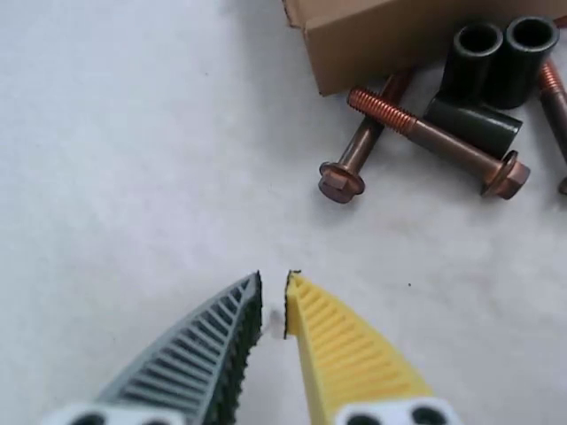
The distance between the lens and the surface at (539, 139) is 16 centimeters.
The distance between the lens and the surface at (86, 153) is 22 centimeters.
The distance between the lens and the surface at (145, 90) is 22 centimeters.
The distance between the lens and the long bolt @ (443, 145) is 16 centimeters.
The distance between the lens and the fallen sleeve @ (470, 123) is 16 centimeters.
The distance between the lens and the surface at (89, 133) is 22 centimeters.
